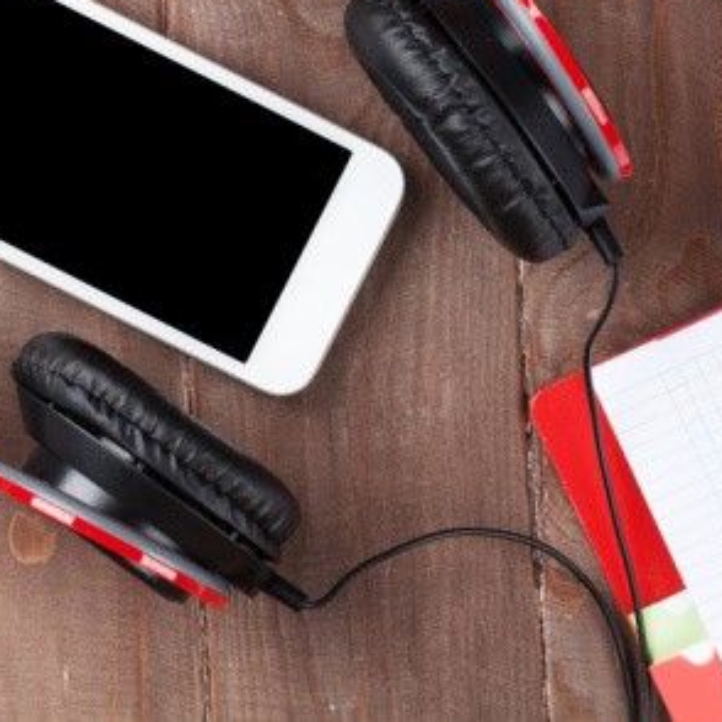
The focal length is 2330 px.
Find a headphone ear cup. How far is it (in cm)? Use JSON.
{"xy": [155, 438], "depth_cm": 50.9}
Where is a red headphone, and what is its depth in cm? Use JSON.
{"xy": [396, 35], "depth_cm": 49.4}
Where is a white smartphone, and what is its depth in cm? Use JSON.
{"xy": [119, 165], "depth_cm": 54.6}
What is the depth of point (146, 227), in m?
0.546
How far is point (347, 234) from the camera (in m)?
0.547
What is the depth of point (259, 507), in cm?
51.3
